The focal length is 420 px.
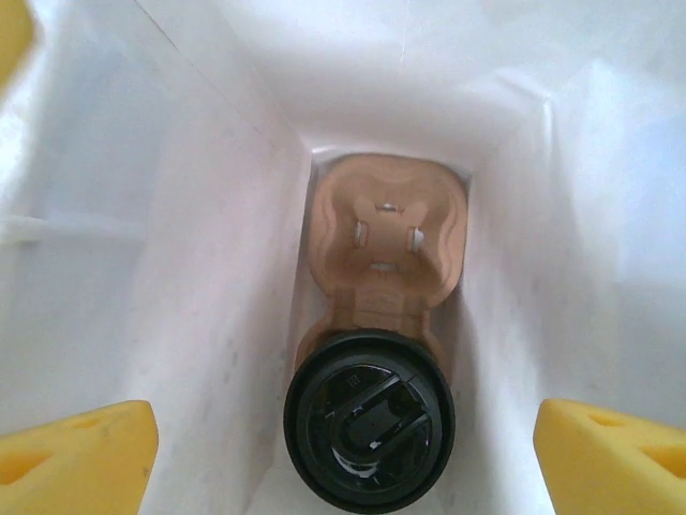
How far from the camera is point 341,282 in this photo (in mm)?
275

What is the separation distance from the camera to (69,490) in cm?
6.6

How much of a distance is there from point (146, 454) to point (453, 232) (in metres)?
0.223

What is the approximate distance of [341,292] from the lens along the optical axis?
0.274 meters

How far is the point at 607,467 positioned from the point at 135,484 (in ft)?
0.292

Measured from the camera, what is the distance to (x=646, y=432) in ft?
0.239

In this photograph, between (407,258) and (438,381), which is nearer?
(438,381)

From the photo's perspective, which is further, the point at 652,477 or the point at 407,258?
the point at 407,258

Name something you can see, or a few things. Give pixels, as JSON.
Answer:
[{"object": "brown cardboard carrier", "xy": [385, 231]}, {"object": "takeout coffee", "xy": [367, 418]}]

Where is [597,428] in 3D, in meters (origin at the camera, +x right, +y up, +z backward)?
(0.045, -0.030, -0.075)

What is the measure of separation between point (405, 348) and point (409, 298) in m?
0.070

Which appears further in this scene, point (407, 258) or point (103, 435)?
point (407, 258)

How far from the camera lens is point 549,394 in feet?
0.516

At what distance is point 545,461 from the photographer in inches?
3.55

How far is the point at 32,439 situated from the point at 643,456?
102 millimetres

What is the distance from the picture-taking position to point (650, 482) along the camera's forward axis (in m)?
0.060

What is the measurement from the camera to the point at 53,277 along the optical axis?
0.334 feet

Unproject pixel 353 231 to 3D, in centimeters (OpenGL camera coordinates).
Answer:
(0.7, 2.1, -28.5)
